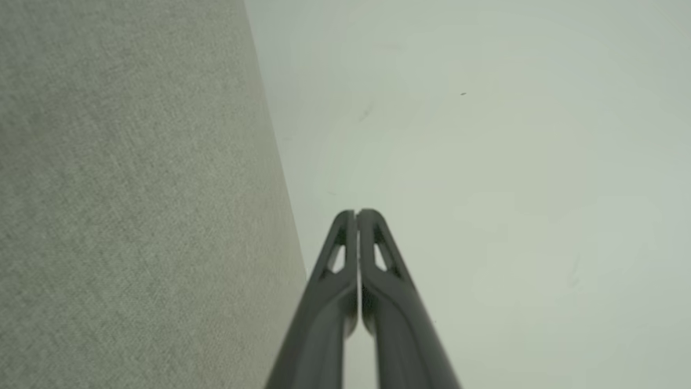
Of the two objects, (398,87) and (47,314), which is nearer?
(47,314)

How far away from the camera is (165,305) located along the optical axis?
19.2 centimetres

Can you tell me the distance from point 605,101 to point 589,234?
0.895 ft

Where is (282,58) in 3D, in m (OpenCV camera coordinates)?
(-0.101, -0.222, 0.624)

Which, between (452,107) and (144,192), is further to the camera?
(452,107)

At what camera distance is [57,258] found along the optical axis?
0.135 metres

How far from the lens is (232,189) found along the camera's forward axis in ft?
0.905

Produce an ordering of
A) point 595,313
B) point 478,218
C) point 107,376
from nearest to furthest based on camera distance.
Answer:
point 107,376, point 478,218, point 595,313

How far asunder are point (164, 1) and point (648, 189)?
32.49 inches

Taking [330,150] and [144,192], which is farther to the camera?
[330,150]

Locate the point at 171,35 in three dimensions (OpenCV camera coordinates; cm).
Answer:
(-9.8, -8.9, 21.4)

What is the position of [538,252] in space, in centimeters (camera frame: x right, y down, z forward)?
(40.1, 12.0, 78.6)

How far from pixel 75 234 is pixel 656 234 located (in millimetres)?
940

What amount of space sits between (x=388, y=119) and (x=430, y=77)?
9.9 centimetres

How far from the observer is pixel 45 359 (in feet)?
0.424

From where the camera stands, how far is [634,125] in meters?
0.635

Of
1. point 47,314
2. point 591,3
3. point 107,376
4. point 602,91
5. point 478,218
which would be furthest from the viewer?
point 478,218

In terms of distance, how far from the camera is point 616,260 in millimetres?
778

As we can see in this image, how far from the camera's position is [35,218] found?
0.128 m

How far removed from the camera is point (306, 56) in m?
0.621

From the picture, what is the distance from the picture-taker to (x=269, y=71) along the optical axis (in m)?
0.635

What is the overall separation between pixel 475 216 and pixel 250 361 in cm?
58.7

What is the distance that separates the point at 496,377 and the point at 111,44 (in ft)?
3.698
